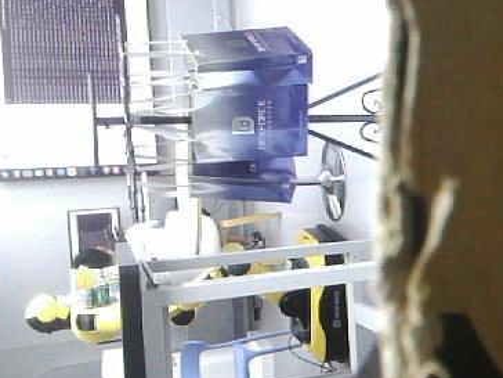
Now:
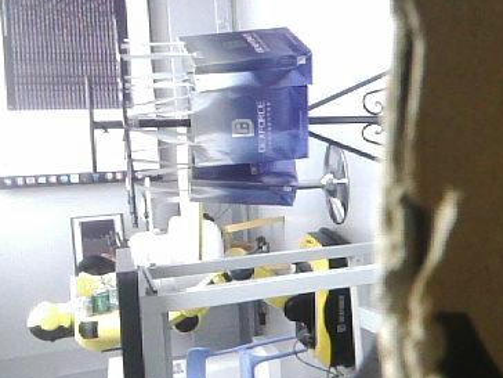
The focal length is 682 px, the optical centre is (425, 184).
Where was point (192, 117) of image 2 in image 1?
[193, 114]
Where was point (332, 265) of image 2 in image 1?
[328, 261]
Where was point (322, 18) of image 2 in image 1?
[321, 17]
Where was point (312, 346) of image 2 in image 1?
[307, 341]
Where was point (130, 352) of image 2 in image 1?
[130, 345]
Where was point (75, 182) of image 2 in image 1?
[72, 175]
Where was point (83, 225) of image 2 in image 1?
[80, 218]
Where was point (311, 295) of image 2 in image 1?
[307, 291]
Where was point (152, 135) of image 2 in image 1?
[151, 131]
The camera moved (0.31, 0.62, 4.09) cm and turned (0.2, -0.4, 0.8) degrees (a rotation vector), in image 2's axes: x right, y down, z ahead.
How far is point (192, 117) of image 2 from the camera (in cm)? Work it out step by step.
Match in image 1: (193, 114)
Lens distortion: small
Corrected for the turn = (193, 114) rotated by (-0.2, 0.4, -0.8) degrees = (197, 120)
Parallax in x = 197 - 192 = 5 px, too small to triangulate
Estimated depth: about 213.9 cm
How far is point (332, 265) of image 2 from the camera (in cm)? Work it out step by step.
Match in image 1: (328, 261)
Lens distortion: small
Corrected for the turn = (328, 261) rotated by (-0.2, 0.4, -0.8) degrees = (334, 265)
Parallax in x = 334 - 332 = 2 px, too small to triangulate
Estimated depth: about 319.1 cm
